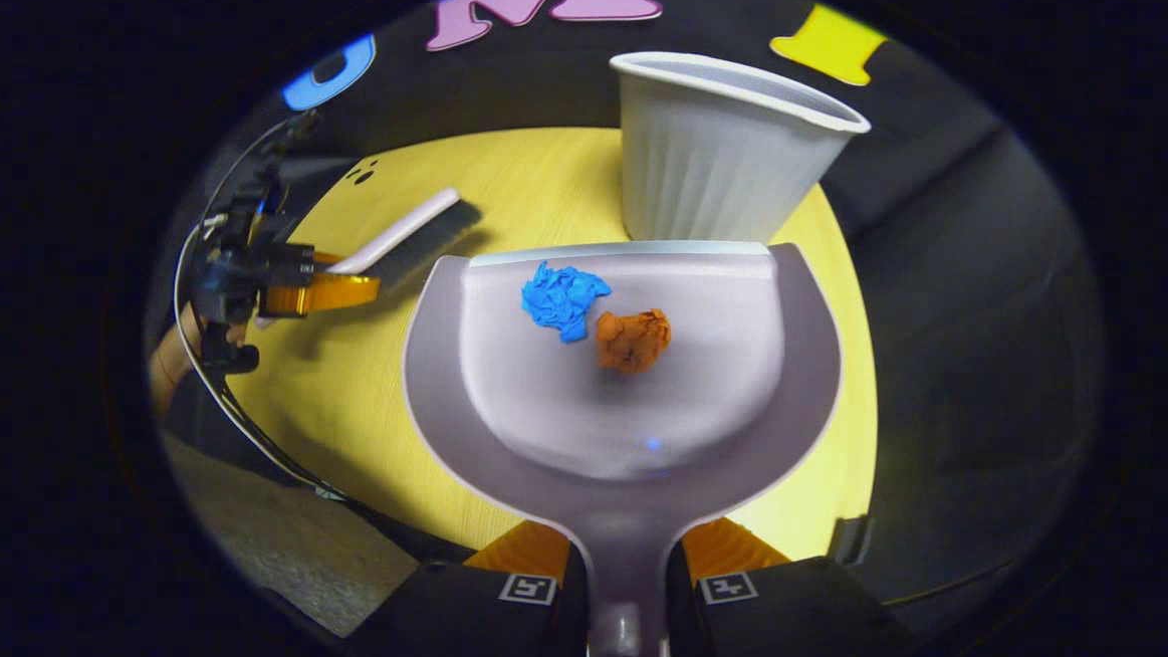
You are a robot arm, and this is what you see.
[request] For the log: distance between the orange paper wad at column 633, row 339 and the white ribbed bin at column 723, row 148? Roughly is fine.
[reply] 17 centimeters
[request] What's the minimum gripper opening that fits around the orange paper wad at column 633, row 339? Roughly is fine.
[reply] 4 centimeters
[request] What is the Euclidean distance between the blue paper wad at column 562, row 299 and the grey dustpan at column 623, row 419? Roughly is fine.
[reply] 8 centimeters
